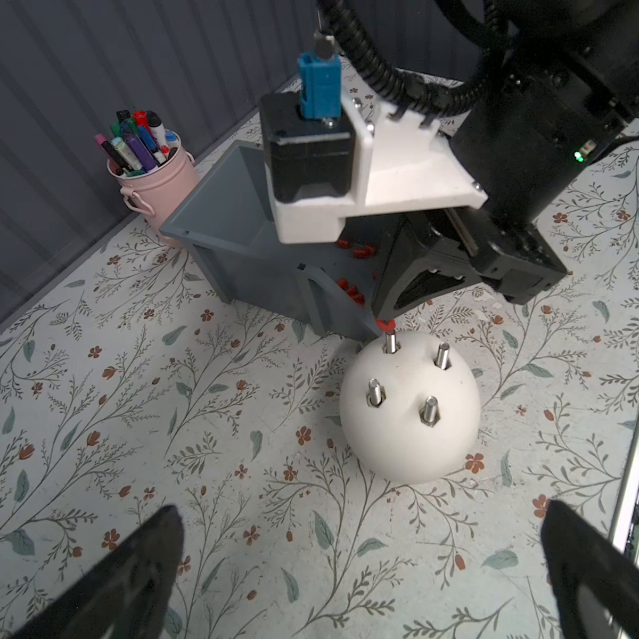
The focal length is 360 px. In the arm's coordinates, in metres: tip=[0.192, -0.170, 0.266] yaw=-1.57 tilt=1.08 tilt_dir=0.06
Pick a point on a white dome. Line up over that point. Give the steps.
White dome: pixel (410, 437)
Where the gripper would land: (390, 563)
Offset right in the picture ≈ 0.021 m
Offset up in the picture ≈ 0.067 m
Picture right, in the arm's axes = (cos(yaw), sin(yaw)) = (cos(-1.57), sin(-1.57)) = (0.001, -1.000)
Picture up, in the arm's axes = (-sin(yaw), cos(yaw)) = (1.000, 0.001)
Move = offset right * picture right + offset up * picture up = 0.021 * (0.001, -1.000) + 0.067 * (1.000, 0.001) = (0.067, -0.021) m
Target = tip + move = (0.192, -0.170) + (0.067, -0.021) = (0.259, -0.191) m
Distance to move = sqrt(0.067^2 + (-0.021)^2) = 0.070 m
Lined up before the move (within 0.02 m)? 0.070 >= 0.02, so no
